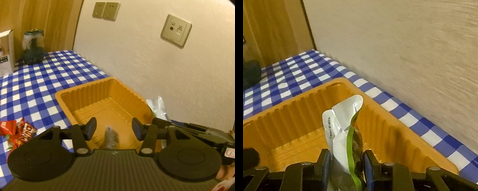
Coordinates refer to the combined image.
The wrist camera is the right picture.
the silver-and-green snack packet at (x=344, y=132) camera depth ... 5in
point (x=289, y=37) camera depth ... 29in
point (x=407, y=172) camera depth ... 3in
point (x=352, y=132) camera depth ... 5in
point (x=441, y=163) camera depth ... 7in
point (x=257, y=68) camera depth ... 24in
